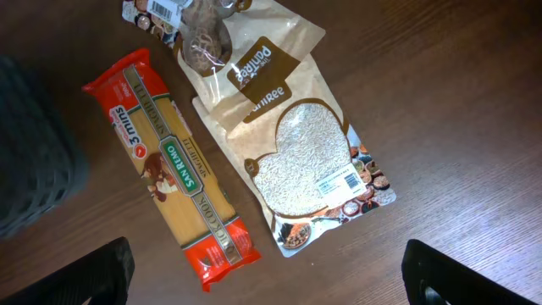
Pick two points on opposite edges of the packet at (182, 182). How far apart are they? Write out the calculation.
True size ≈ 29.7 cm
Opposite edges: (113, 66), (234, 268)
Size in pixels = sqrt((234 - 113)^2 + (268 - 66)^2) = 235 px
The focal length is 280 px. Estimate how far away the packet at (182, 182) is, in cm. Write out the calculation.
Depth = focal length * true size / size in pixels = 280 * 29.7 / 235 = 35.4 cm
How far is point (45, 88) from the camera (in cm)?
39.1
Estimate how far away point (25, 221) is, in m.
0.314
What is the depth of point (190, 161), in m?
0.345
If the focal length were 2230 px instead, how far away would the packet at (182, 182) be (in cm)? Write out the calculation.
Depth = focal length * true size / size in pixels = 2230 * 29.7 / 235 = 281.8 cm
